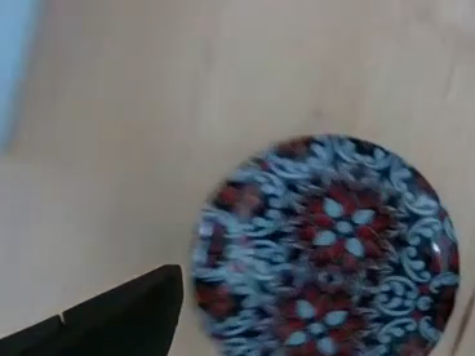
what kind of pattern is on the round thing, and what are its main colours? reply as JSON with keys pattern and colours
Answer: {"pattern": "floral with swirls", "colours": ["dark blue", "light blue", "red"]}
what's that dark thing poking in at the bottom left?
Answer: probably a gripper finger
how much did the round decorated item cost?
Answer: Can't tell its price from a photo.
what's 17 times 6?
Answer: 17 times 6 is 102.
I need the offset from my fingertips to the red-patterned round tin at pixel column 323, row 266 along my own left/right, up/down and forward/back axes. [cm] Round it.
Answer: left 0 cm, then up 1 cm, then back 1 cm
